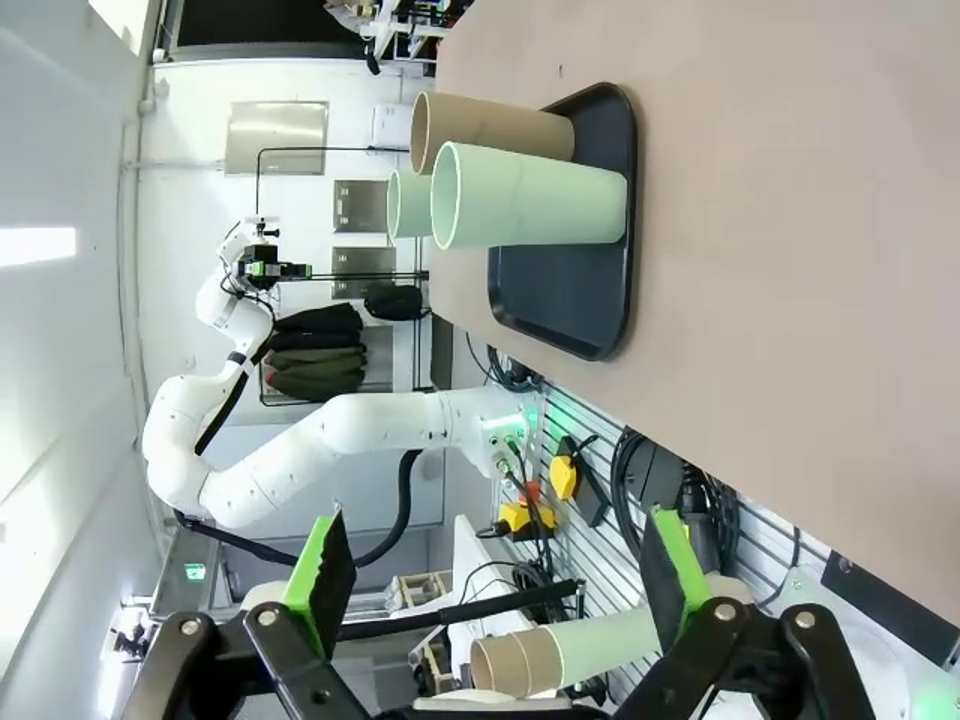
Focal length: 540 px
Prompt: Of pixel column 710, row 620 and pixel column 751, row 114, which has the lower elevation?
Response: pixel column 751, row 114

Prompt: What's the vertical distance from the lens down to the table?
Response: about 10.7 inches

